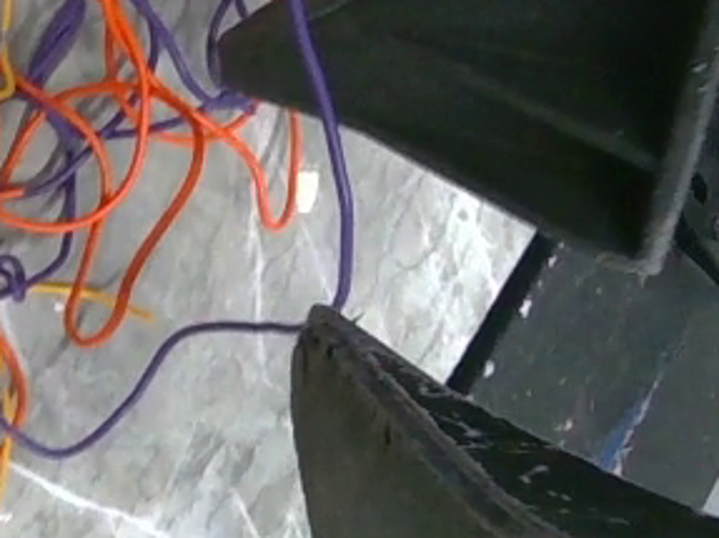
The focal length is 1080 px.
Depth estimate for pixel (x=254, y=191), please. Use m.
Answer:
0.249
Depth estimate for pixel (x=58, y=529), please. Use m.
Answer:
0.226
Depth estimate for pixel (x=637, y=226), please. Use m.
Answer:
0.175
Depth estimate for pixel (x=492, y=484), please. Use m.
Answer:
0.091
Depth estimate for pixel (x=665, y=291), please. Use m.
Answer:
0.359
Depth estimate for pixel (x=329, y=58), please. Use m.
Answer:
0.181
